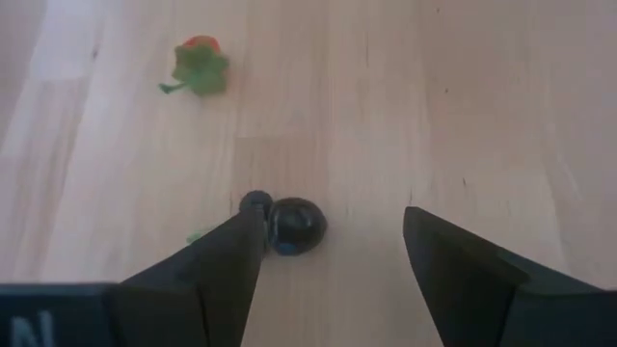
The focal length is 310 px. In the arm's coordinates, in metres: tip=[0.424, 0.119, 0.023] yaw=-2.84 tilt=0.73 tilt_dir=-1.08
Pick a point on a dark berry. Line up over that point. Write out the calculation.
Dark berry: pixel (294, 226)
Where the gripper would land: (343, 237)
Gap right in the image ~ -0.018 m
Gap up in the image ~ 0.002 m
Image right, in the arm's axes = (cos(yaw), sin(yaw)) = (cos(-2.84), sin(-2.84)) = (-0.955, -0.297)
Image up, in the arm's axes = (-sin(yaw), cos(yaw)) = (0.297, -0.955)
Move = gap right * image right + gap up * image up = -0.018 * (-0.955, -0.297) + 0.002 * (0.297, -0.955) = (0.018, 0.003) m
New position = tip + move = (0.424, 0.119) + (0.018, 0.003) = (0.442, 0.122) m
Distance to move = sqrt(0.018**2 + 0.003**2) = 0.018 m
Lined up before moving (within 0.02 m)? 0.018 < 0.02, so yes
